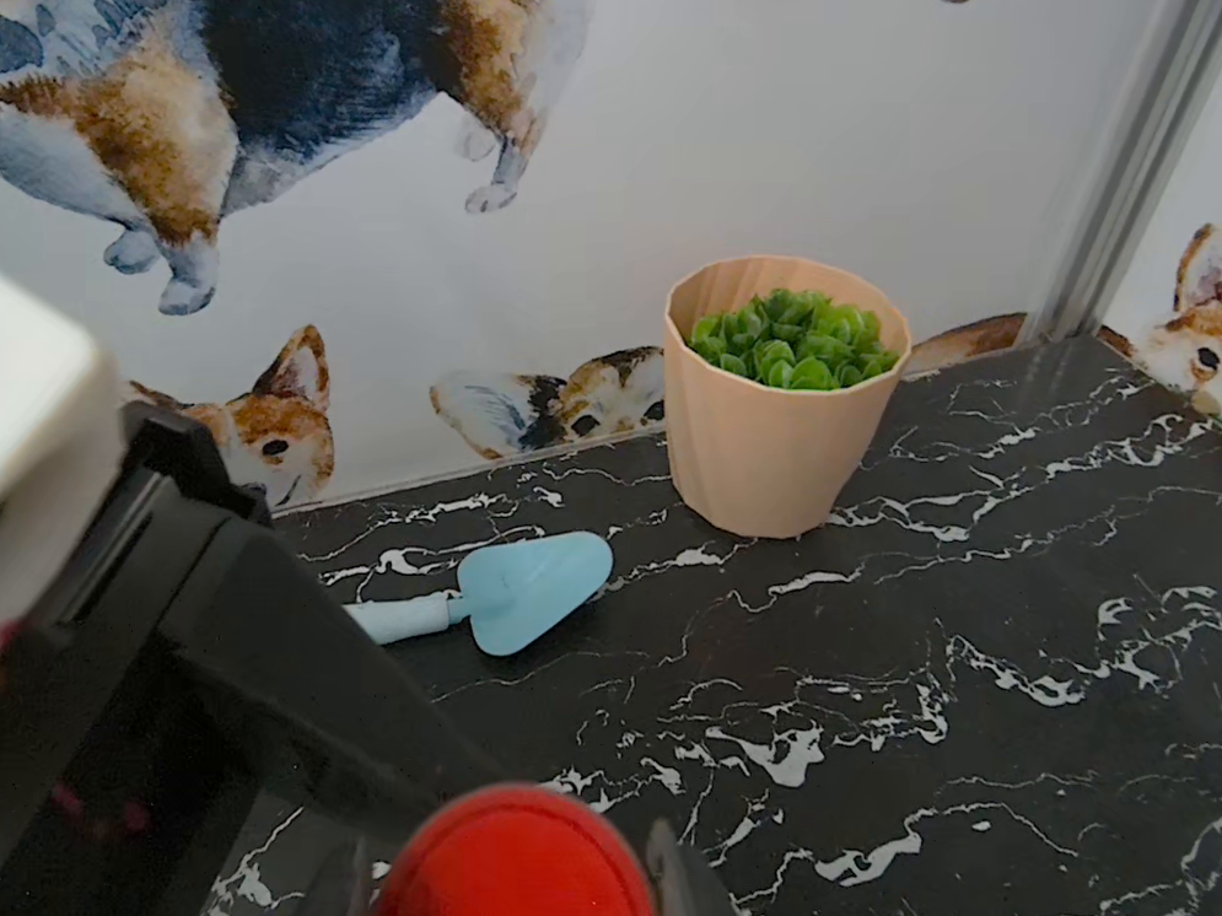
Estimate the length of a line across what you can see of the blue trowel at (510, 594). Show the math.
Actual size ≈ 12.2 cm
Edges: (407, 639), (612, 551)
Size in pixels = √((612 − 407)² + (639 − 551)²) = 223 px
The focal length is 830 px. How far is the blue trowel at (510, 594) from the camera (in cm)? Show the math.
Depth = focal length × actual size ÷ size in pixels = 830 × 12.2 ÷ 223 = 45.4 cm
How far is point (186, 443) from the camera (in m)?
0.131
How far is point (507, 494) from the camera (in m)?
0.540
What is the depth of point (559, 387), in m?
0.603
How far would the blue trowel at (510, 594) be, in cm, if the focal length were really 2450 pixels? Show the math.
Depth = focal length × actual size ÷ size in pixels = 2450 × 12.2 ÷ 223 = 134.0 cm
